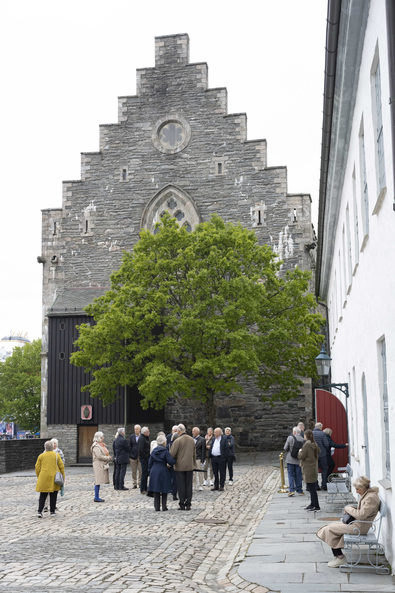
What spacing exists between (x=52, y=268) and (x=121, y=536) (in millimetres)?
23100

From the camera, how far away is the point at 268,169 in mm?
30453

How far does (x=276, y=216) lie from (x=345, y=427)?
52.5 feet

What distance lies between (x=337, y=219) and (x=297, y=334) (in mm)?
10489

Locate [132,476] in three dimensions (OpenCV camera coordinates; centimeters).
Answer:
(-193, 531, 1930)

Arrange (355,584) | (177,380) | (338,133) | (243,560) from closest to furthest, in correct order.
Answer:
(355,584) < (243,560) < (338,133) < (177,380)

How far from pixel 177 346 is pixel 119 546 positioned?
14.5 meters

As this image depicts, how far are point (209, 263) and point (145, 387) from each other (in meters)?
5.21

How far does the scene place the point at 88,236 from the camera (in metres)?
31.7

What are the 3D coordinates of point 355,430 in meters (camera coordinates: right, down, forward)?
(3.02, 2.55, 12.48)

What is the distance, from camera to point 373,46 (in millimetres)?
7219

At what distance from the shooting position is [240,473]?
2077 centimetres

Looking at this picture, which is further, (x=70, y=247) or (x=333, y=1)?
(x=70, y=247)

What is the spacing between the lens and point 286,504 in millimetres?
13195

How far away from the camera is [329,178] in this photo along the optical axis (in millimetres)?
13453

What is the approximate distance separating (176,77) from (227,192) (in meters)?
6.49

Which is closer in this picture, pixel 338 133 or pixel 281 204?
pixel 338 133

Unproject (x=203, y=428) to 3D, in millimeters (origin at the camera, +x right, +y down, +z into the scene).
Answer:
(279, 5770, 28688)

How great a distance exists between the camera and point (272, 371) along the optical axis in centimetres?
2783

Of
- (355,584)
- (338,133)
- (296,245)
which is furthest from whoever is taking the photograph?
(296,245)

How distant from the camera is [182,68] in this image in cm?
3203

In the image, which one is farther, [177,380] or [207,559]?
[177,380]

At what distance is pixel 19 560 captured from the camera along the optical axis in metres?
8.27
